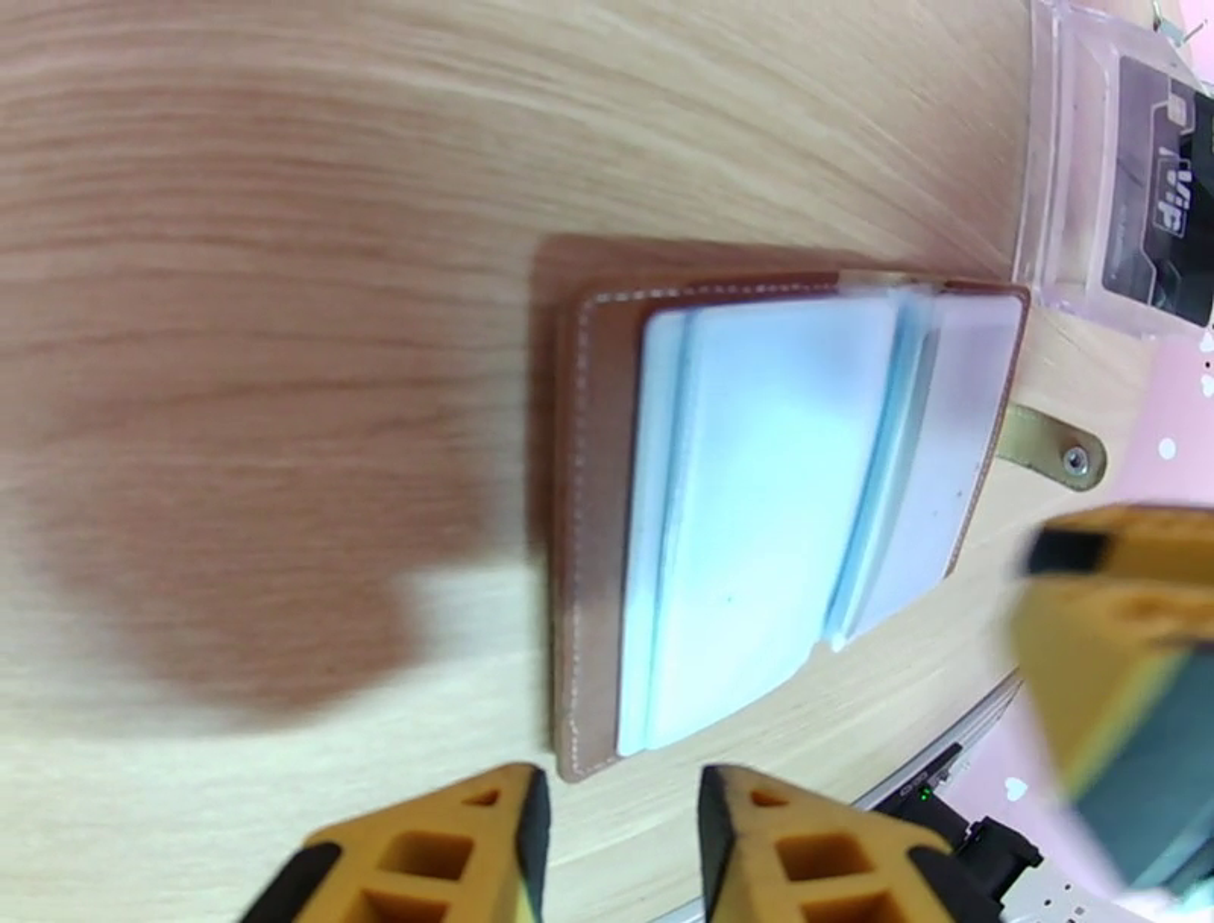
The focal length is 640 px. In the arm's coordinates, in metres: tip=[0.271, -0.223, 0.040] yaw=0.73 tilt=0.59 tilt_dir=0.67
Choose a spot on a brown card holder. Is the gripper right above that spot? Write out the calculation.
Brown card holder: at (600, 334)
Going straight down, the gripper lands at: (526, 665)
Error right in the picture ~ 0.011 m
Error up in the picture ~ 0.061 m
Picture right, in the arm's axes = (cos(yaw), sin(yaw)) = (cos(0.73), sin(0.73)) = (0.745, 0.667)
Picture up, in the arm's axes = (-sin(yaw), cos(yaw)) = (-0.667, 0.745)
Move = error right * picture right + error up * picture up = 0.011 * (0.745, 0.667) + 0.061 * (-0.667, 0.745) = (-0.032, 0.053) m
Goal = tip + move = (0.271, -0.223) + (-0.032, 0.053) = (0.239, -0.170) m
Distance to move = sqrt((-0.032)**2 + 0.053**2) = 0.062 m
Lined up (within 0.02 m)? 0.062 >= 0.02, so no
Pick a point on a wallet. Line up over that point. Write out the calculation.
Wallet: at (777, 444)
Going straight down, the gripper lands at: (526, 665)
Error right in the picture ~ 0.045 m
Error up in the picture ~ 0.038 m
Picture right, in the arm's axes = (cos(yaw), sin(yaw)) = (cos(0.73), sin(0.73)) = (0.745, 0.667)
Picture up, in the arm's axes = (-sin(yaw), cos(yaw)) = (-0.667, 0.745)
Move = error right * picture right + error up * picture up = 0.045 * (0.745, 0.667) + 0.038 * (-0.667, 0.745) = (0.008, 0.058) m
Goal = tip + move = (0.271, -0.223) + (0.008, 0.058) = (0.279, -0.165) m
Distance to move = sqrt(0.008**2 + 0.058**2) = 0.059 m
Lined up already (within 0.02 m)? 0.059 >= 0.02, so no
